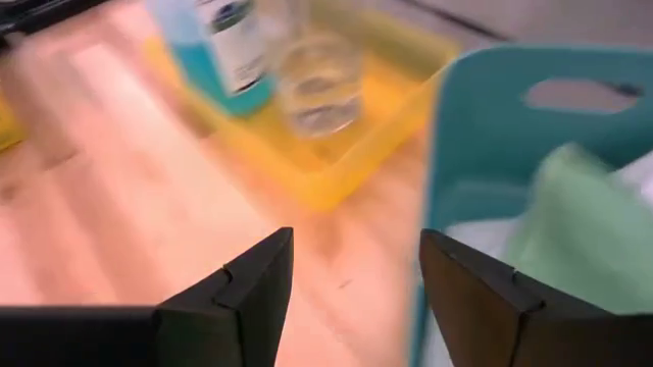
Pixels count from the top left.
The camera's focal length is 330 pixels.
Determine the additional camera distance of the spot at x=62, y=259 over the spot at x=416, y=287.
3.6 centimeters
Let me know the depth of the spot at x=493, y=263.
7.9 centimeters
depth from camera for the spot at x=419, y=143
31.4 centimeters
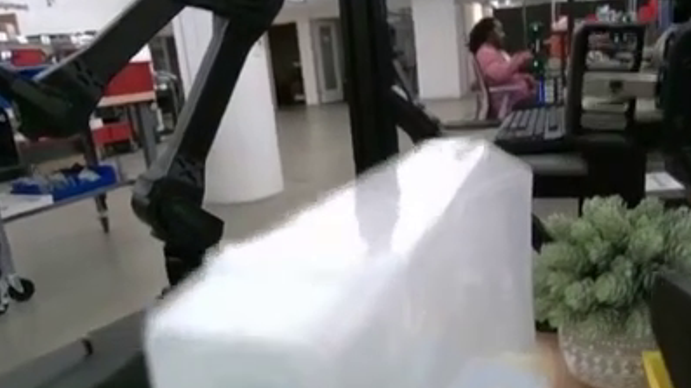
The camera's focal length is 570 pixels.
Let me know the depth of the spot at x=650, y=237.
36.9 centimeters
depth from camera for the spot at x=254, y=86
399.3 centimeters
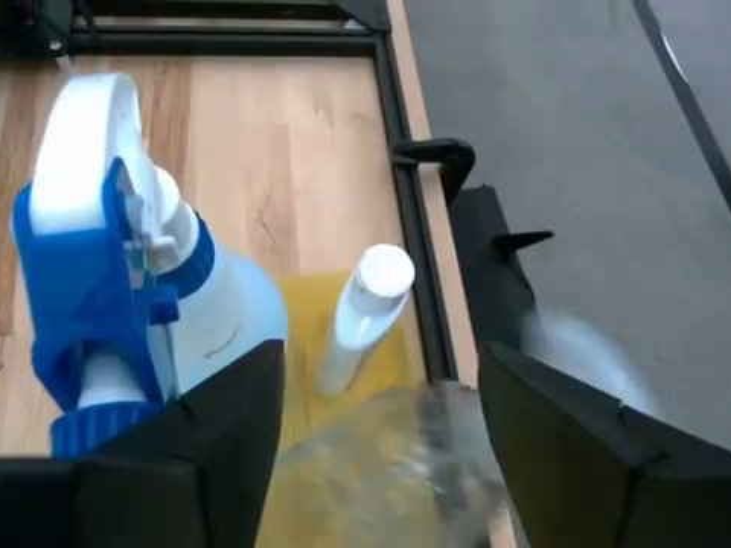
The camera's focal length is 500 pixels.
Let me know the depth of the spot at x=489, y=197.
91.3 centimeters
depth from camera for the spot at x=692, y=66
188.2 centimeters
